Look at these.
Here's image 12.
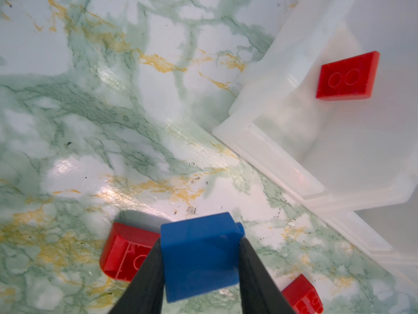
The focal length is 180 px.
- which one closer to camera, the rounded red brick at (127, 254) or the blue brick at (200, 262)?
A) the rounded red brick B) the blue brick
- B
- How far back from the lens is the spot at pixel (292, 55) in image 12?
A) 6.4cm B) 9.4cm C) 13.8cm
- B
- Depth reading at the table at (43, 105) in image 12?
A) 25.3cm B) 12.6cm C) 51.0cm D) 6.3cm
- B
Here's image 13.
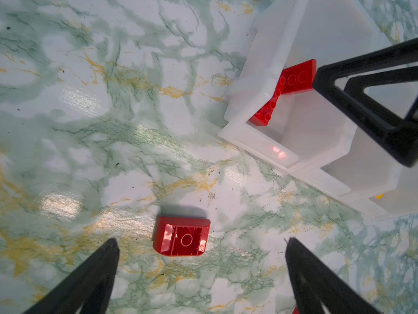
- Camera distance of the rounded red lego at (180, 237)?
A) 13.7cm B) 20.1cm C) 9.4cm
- B
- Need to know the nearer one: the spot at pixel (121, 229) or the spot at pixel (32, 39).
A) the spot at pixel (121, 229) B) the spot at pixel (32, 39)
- B
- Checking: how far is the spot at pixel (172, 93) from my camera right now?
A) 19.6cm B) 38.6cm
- A
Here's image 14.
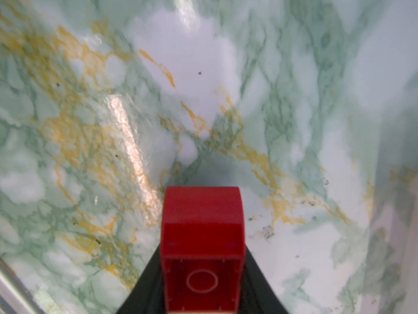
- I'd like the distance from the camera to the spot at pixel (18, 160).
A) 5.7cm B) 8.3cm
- B
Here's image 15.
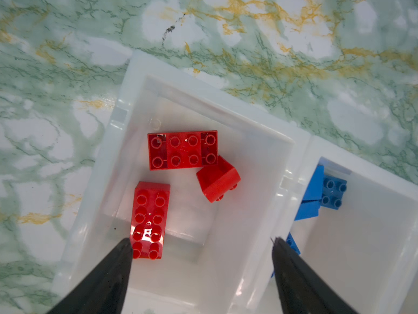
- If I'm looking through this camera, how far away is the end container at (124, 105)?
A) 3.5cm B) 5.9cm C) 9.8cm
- C
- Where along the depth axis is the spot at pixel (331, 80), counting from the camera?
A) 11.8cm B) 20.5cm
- B
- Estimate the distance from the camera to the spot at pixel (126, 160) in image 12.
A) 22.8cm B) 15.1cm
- B
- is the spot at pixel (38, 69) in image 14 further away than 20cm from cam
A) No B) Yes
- A
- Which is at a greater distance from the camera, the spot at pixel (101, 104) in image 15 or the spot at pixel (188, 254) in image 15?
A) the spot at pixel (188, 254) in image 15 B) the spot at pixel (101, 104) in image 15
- A
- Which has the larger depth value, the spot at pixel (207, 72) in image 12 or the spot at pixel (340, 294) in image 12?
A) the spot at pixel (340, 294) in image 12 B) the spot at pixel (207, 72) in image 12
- A
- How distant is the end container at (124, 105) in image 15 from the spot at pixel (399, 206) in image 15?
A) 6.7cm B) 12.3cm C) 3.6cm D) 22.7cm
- D
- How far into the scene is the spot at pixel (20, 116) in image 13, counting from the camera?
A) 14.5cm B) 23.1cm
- A
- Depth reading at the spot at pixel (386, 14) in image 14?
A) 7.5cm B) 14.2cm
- A
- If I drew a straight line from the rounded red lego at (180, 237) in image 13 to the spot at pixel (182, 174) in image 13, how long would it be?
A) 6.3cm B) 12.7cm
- A
